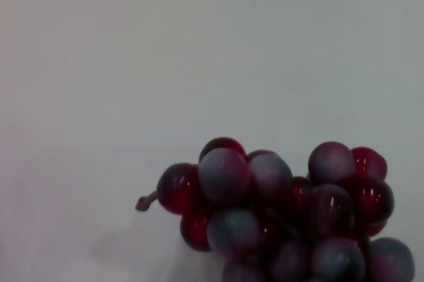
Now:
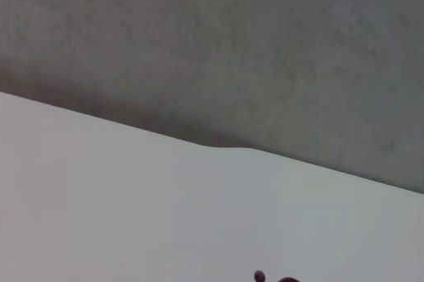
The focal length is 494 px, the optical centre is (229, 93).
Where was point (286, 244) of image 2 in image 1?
[366, 60]
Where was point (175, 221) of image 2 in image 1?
[244, 42]
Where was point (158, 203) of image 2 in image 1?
[224, 23]
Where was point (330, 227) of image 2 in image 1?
[415, 40]
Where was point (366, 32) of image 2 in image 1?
out of view
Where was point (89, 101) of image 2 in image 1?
out of view
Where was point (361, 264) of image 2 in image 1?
out of view
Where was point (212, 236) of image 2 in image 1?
[284, 55]
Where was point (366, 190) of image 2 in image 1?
out of view
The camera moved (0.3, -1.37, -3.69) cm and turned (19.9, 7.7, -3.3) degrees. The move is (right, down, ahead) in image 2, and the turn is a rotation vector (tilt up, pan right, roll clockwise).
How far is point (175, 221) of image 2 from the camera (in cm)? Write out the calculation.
Same point in image 1: (244, 42)
Lens distortion: small
With the camera's turn undone = (244, 42) rotated by (-19.9, -7.7, 3.3) degrees = (174, 216)
Shift in y = 216 - 221 = -5 px, too small to triangulate
Depth by eye: about 39.6 cm
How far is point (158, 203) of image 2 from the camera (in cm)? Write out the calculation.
Same point in image 1: (224, 23)
Lens distortion: small
With the camera's turn undone = (224, 23) rotated by (-19.9, -7.7, 3.3) degrees = (155, 195)
Shift in y = 195 - 203 = -8 px, too small to triangulate
Depth by eye: about 41.4 cm
